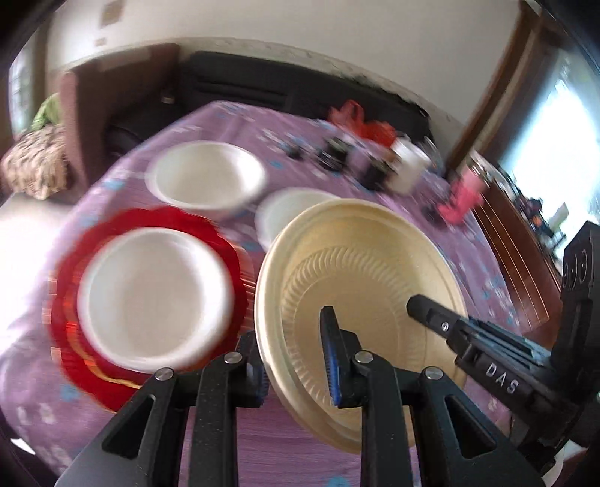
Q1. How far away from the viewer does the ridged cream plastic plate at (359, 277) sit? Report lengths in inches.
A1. 6.5 in, roughly.

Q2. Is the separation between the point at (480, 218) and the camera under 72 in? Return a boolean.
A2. True

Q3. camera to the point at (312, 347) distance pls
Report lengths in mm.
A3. 130 mm.

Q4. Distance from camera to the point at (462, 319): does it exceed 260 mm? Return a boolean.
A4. False

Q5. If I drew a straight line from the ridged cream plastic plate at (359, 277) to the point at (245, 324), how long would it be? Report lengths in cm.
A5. Straight line: 9.5 cm.

